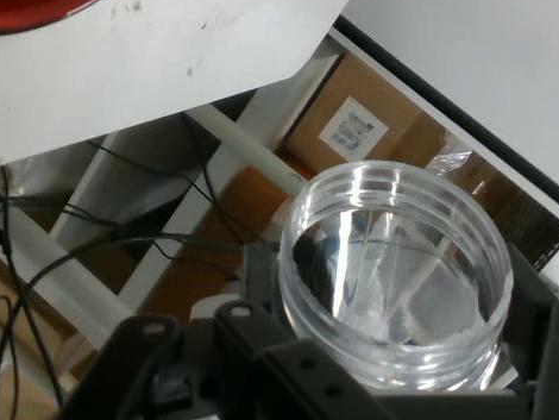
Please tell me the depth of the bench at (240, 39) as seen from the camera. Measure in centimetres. 58 centimetres
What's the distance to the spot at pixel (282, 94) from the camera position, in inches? 48 inches
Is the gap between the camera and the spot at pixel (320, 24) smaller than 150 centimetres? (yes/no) Yes
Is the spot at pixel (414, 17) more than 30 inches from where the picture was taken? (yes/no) Yes
